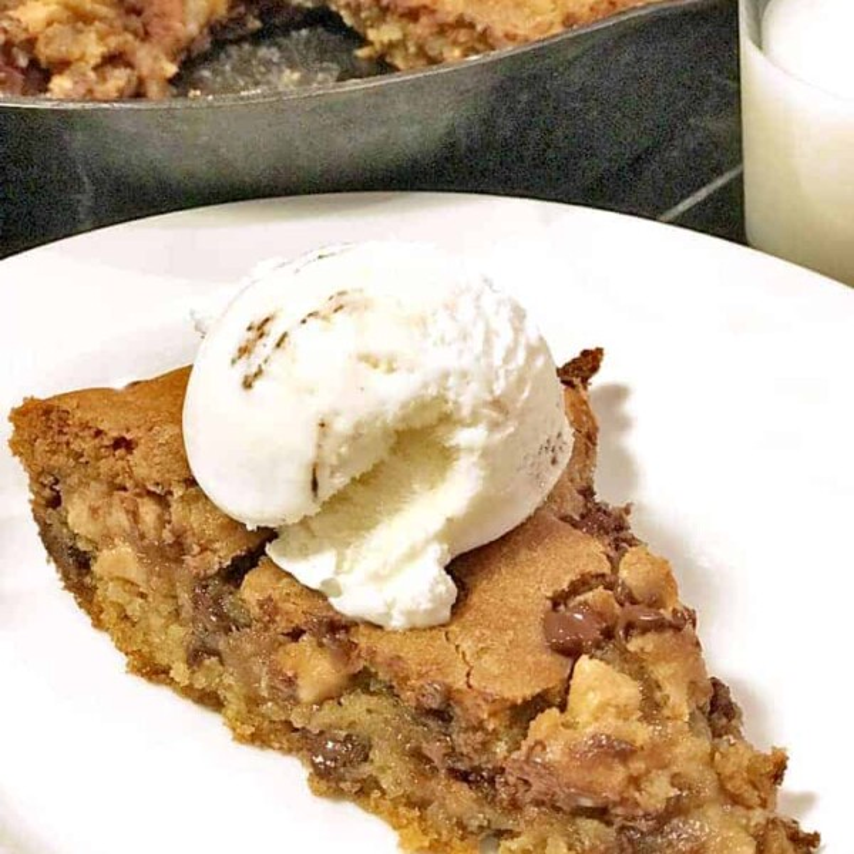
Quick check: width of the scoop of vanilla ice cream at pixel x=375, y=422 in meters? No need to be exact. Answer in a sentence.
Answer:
For the scoop of vanilla ice cream at pixel x=375, y=422, the width is 0.05 metres.
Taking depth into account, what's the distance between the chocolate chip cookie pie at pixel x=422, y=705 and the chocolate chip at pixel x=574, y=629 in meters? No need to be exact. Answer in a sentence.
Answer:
The vector from the chocolate chip cookie pie at pixel x=422, y=705 to the chocolate chip at pixel x=574, y=629 has a length of 0.02 metres.
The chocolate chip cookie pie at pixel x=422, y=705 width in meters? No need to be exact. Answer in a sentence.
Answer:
The real width of the chocolate chip cookie pie at pixel x=422, y=705 is roughly 0.07 metres.
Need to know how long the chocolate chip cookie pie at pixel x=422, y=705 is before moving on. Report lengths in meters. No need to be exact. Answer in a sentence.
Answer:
Along its longest axis, the chocolate chip cookie pie at pixel x=422, y=705 measures 0.12 metres.
